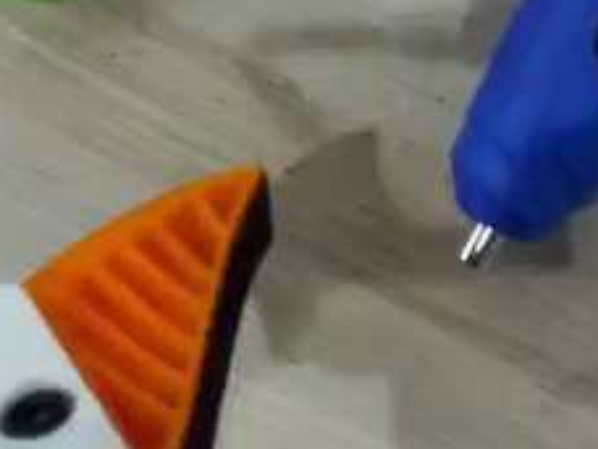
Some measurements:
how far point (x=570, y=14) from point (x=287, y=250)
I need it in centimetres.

11.1

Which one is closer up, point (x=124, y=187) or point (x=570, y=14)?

point (x=570, y=14)

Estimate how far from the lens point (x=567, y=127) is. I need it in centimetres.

22.8

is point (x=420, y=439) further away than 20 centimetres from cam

yes

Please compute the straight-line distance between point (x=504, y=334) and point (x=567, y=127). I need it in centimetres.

7.9

